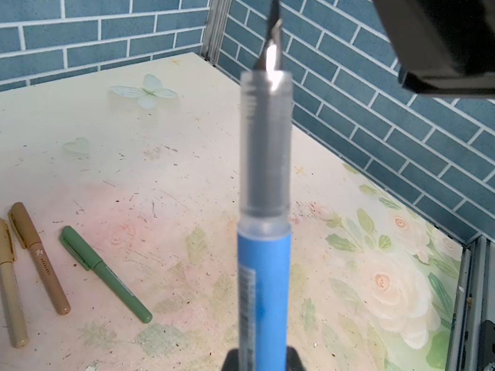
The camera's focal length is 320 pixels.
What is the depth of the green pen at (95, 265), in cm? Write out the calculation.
Real size ≈ 13.7 cm
Edges: (62, 230), (148, 322)
Size in pixels = √((148 − 62)² + (322 − 230)²) = 126 px
Distance from the camera = focal length × real size / size in pixels = 320 × 13.7 / 126 = 34.8 cm
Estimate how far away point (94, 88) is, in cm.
55.6
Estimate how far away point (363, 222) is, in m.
0.55
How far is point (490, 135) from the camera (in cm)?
56.7
